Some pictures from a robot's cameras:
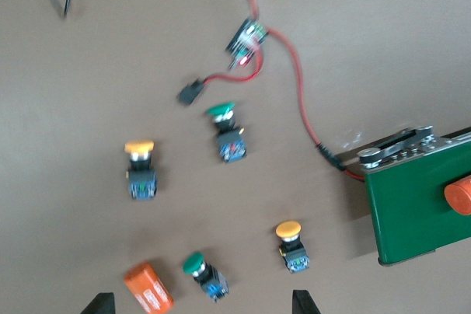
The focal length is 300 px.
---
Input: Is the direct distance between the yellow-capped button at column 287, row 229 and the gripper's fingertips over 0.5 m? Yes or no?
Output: No
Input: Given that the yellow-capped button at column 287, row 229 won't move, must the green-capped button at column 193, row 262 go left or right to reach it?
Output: right
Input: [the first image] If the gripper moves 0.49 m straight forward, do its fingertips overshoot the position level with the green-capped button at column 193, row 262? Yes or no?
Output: Yes
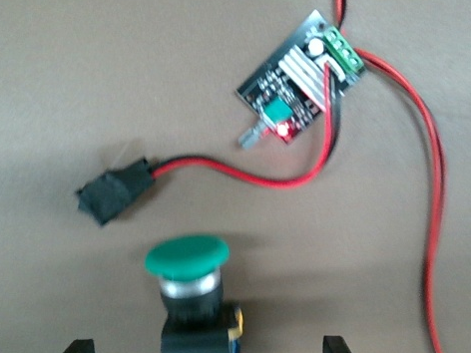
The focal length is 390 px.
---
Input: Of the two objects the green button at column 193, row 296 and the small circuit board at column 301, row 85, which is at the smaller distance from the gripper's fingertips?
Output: green button
